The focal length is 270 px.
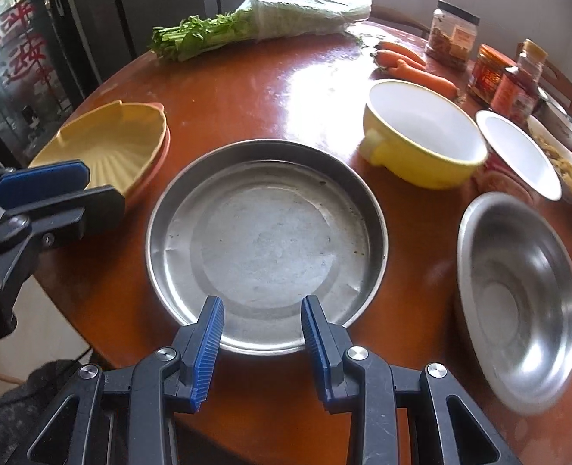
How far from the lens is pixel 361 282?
143 millimetres

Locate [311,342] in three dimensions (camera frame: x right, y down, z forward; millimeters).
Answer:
(10, 42, 95)

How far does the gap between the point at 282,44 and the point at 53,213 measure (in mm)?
423

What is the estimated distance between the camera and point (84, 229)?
81 mm

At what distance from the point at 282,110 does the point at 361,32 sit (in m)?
0.413

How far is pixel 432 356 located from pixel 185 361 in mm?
137

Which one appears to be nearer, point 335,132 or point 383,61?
point 335,132

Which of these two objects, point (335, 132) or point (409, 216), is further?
point (335, 132)

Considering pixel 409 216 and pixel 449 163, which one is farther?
pixel 409 216

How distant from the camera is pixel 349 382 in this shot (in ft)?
0.238

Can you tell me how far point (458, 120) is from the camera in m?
0.194

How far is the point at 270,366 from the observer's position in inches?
5.05

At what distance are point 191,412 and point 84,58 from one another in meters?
1.809

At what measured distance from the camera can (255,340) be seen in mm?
124

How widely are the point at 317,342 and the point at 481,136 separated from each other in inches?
8.26

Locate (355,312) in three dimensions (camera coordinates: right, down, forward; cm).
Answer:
(3.5, 4.0, 12.6)

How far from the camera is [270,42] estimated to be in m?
0.362

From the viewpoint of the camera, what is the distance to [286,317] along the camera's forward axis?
133 mm

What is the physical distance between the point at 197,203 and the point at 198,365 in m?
0.113

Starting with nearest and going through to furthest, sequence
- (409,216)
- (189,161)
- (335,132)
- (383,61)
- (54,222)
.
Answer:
(54,222)
(409,216)
(189,161)
(335,132)
(383,61)

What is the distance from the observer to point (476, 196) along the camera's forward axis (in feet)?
0.646

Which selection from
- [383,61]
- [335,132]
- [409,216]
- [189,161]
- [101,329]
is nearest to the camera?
[101,329]

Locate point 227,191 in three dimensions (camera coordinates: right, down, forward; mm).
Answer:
(-38, -27, 169)
